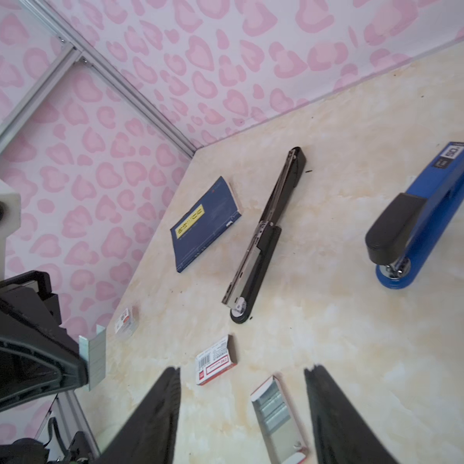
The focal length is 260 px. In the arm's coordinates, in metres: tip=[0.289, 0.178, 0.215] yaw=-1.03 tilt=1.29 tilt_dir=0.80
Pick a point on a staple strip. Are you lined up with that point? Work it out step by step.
Staple strip: pixel (92, 358)
Spot straight below the gripper: (404, 431)
Error right in the picture ~ -0.106 m
Error up in the picture ~ 0.026 m
Picture right, in the arm's axes = (cos(yaw), sin(yaw)) = (cos(-1.03), sin(-1.03)) = (0.515, -0.857)
Picture up, in the arm's axes = (-sin(yaw), cos(yaw)) = (0.857, 0.515)
Move = error right * picture right + error up * picture up = -0.106 * (0.515, -0.857) + 0.026 * (0.857, 0.515) = (-0.032, 0.104) m
Target = tip + move = (0.289, 0.178) + (-0.032, 0.104) = (0.257, 0.282) m
Distance to move = sqrt((-0.032)**2 + 0.104**2) = 0.109 m
Lined up (within 0.02 m)? 0.109 >= 0.02, so no
